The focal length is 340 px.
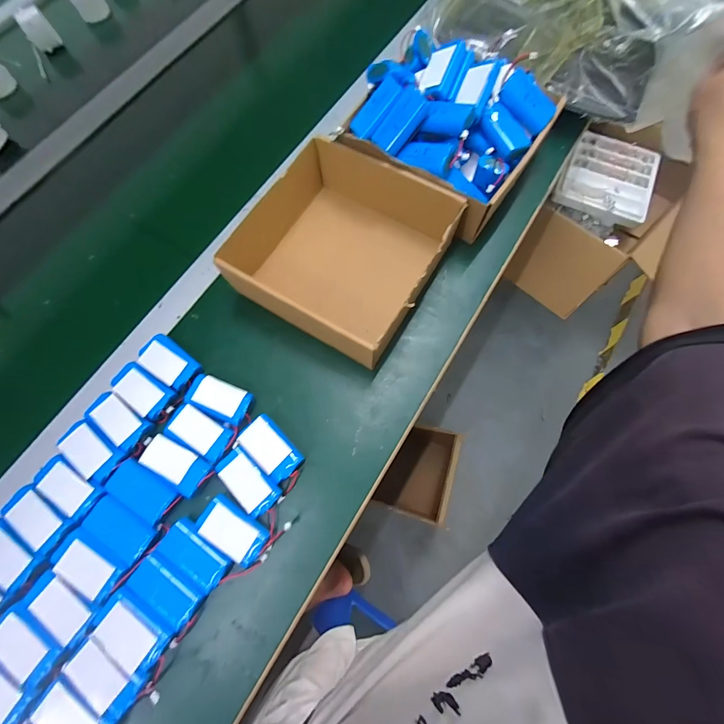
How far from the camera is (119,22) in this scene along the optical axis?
2.061ft

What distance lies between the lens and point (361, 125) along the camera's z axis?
399mm

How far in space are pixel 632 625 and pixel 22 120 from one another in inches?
39.85

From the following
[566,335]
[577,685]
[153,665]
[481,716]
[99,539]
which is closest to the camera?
[577,685]

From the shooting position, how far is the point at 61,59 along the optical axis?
23.46 inches

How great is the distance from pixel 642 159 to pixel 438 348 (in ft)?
3.564

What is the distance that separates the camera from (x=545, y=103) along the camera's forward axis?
0.389m

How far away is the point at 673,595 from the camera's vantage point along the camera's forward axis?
0.559 ft

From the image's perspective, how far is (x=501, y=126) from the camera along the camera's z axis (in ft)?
1.282

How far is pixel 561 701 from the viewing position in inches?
6.69

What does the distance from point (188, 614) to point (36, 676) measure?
0.426ft

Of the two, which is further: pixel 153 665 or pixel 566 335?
pixel 566 335

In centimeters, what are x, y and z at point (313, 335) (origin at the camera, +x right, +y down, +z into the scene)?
(-5.6, -3.1, 39.3)

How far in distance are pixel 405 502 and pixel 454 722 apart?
31.39 inches

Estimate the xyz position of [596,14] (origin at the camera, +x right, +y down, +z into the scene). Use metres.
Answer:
(0.271, -0.402, 0.393)

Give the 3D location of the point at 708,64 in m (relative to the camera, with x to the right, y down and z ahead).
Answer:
(0.380, -0.327, 0.373)

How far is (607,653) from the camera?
0.172m

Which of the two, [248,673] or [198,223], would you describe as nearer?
[248,673]

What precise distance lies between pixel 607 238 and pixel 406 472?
0.944 m

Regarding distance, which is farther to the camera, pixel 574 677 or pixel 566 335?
pixel 566 335

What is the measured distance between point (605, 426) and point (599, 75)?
462 mm

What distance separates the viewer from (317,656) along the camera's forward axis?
47.3 cm

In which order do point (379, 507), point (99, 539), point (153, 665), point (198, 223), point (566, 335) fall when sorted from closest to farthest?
point (153, 665) → point (99, 539) → point (198, 223) → point (379, 507) → point (566, 335)
